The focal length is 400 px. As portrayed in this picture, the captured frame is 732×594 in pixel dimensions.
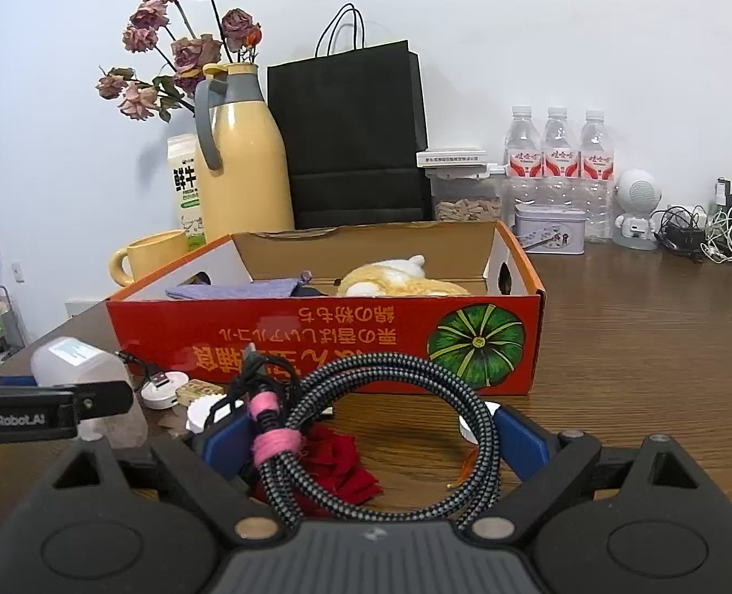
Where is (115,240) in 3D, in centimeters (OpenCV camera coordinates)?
(-69.2, -16.4, 95.3)

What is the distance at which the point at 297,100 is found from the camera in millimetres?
601

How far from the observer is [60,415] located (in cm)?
13.5

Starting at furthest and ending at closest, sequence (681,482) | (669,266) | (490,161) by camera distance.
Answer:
(490,161), (669,266), (681,482)

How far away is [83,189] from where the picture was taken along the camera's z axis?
0.93 m

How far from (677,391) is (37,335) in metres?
1.94

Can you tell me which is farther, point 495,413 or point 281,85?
point 281,85

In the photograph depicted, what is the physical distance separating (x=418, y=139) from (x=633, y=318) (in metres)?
0.40

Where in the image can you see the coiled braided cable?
(403,412)

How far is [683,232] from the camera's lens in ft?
1.66

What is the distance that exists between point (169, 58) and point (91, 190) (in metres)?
0.45

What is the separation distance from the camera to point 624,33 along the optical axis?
482mm

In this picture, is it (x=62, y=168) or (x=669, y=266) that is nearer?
(x=669, y=266)

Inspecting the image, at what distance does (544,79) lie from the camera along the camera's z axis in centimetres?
56.6

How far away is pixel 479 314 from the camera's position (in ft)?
0.73

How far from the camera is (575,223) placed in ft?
1.71

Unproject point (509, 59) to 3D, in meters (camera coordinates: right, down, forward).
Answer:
(0.240, -0.409, 0.572)

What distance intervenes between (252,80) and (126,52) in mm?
591

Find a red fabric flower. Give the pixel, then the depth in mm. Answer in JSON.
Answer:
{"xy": [338, 471], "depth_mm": 165}
